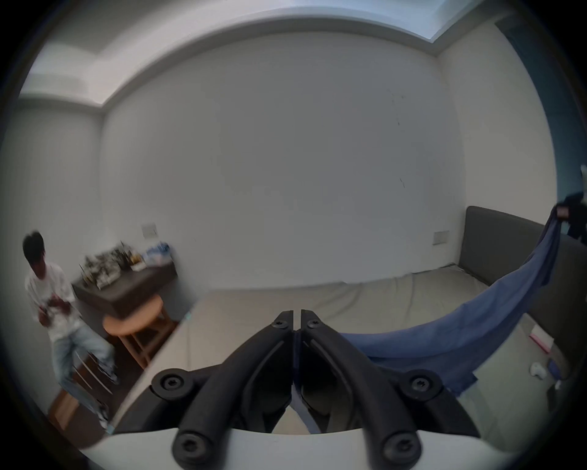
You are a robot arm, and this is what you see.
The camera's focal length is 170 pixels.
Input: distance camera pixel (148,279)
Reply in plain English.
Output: The depth is 829 mm.
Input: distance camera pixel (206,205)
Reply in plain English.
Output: The depth is 990 mm.
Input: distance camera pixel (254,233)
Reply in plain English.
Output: The depth is 1029 mm.
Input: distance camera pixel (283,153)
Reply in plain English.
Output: The depth is 907 mm.
